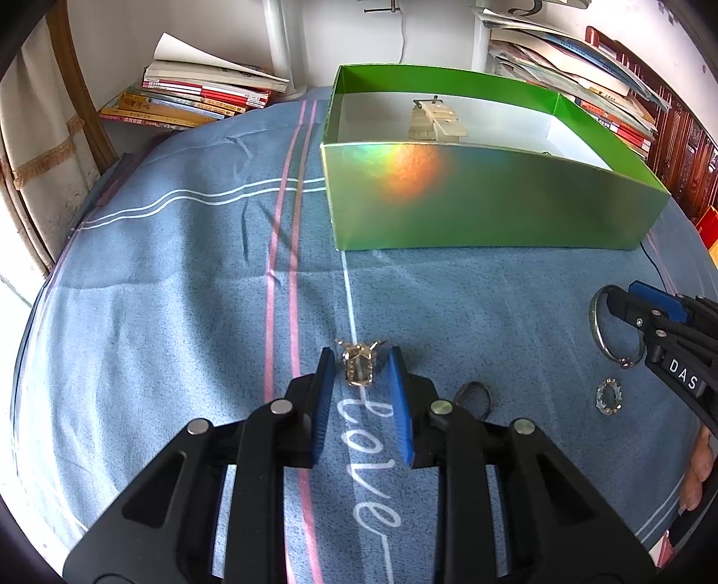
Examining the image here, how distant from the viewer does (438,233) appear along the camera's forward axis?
0.156 metres

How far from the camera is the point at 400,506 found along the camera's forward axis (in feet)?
0.296

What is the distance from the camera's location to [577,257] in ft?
0.522

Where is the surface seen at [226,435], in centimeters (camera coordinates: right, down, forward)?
(-4.0, 4.5, 6.8)

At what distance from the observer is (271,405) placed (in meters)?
0.078

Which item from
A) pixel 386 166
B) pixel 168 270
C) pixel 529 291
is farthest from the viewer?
pixel 168 270

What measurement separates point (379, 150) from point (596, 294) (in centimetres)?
17.4

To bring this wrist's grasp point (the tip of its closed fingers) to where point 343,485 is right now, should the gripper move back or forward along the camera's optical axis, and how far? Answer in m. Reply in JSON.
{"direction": "back", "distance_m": 0.033}

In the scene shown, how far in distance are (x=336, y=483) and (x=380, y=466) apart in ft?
0.068

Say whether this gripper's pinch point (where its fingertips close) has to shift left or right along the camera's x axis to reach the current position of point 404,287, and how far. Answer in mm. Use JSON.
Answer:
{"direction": "right", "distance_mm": 26}

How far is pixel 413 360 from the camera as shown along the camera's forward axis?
0.426 ft

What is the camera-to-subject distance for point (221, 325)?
144 mm

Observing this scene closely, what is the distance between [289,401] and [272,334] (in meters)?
0.063

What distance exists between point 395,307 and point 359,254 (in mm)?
43

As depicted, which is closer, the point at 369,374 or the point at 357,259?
the point at 369,374

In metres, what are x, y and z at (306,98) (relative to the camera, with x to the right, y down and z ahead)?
(-0.085, -0.305, 0.372)

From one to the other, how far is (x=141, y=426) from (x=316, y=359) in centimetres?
11.8

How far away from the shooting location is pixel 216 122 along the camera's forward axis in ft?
1.028

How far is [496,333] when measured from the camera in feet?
0.440

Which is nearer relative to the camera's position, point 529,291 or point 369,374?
point 369,374

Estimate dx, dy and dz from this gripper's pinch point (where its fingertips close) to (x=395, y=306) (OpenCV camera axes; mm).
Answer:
(20, -23, 17)

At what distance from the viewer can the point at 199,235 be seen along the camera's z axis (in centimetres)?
18.6

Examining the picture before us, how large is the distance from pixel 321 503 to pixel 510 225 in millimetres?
179

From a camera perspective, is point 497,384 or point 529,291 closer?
point 497,384

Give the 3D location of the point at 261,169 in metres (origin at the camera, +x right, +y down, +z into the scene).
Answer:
(-0.091, -0.109, 0.233)

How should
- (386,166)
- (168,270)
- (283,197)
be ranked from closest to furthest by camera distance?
(386,166) < (168,270) < (283,197)

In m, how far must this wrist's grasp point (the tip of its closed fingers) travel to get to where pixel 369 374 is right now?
0.011
